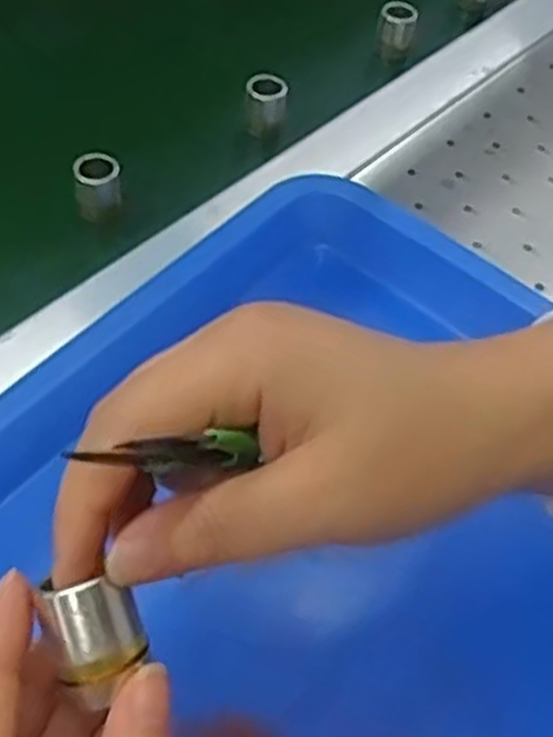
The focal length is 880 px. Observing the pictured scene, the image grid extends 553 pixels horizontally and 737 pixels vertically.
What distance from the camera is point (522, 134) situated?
0.526 metres

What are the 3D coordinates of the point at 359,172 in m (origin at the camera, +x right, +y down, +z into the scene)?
(0.047, -0.111, 0.496)

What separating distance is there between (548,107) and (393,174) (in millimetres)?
126

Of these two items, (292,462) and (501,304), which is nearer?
(292,462)

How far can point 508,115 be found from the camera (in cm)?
53.4

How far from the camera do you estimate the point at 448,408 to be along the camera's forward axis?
222 millimetres

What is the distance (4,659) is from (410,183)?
1.185ft

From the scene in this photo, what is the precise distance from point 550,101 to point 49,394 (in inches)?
14.68

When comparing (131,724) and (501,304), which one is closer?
(131,724)

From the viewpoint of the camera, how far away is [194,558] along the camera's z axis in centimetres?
21.2

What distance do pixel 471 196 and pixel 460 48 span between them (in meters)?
0.131

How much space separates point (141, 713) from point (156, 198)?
314 mm

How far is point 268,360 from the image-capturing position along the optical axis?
20.9 centimetres

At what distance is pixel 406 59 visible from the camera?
56.5cm

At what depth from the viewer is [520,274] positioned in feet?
1.560

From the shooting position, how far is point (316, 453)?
21.1 cm

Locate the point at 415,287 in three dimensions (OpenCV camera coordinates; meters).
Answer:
(0.068, -0.040, 0.431)

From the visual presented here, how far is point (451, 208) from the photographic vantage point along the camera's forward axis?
485mm

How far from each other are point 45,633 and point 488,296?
10.59 inches

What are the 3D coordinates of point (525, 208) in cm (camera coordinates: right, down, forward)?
(13.9, -9.0, 49.4)
